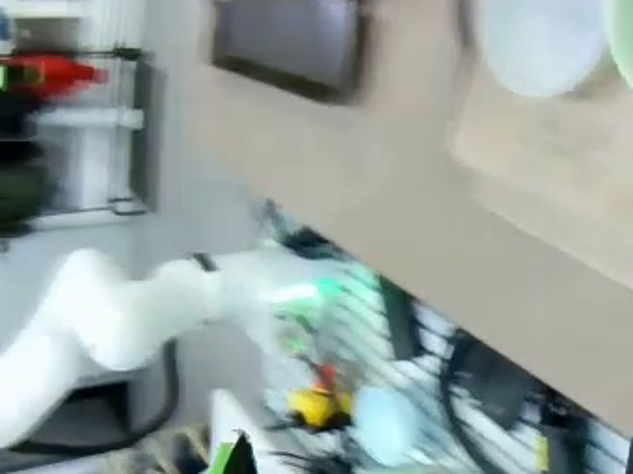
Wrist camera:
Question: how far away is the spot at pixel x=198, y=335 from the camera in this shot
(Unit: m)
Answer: approx. 3.713 metres

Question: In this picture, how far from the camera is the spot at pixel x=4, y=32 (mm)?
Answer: approx. 3694 millimetres

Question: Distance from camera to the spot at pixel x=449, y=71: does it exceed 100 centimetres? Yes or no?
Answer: no

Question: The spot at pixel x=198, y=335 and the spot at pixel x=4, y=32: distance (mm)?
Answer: approx. 2174 millimetres

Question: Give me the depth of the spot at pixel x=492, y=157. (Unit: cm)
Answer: approx. 52.9 centimetres

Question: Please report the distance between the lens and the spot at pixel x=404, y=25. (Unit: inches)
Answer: approx. 25.4 inches

